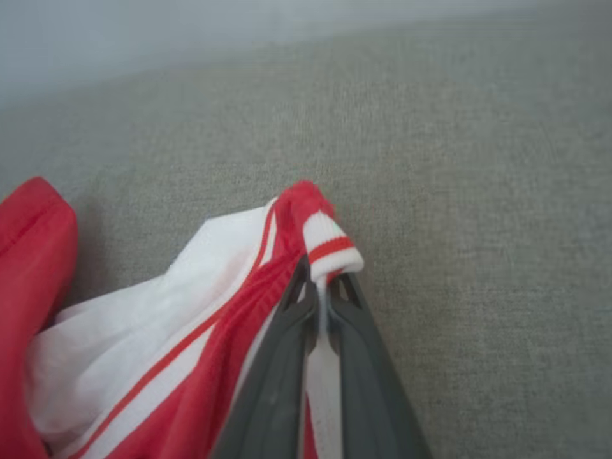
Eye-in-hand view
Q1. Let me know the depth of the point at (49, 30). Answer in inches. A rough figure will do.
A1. 8 in

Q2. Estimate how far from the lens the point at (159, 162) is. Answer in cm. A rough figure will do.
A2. 14 cm

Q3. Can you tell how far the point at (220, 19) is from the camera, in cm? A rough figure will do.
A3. 18 cm

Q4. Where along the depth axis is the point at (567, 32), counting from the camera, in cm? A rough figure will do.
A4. 15 cm

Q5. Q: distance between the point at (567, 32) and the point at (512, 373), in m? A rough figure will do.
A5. 0.18 m

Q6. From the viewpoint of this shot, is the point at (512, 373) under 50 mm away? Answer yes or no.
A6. No

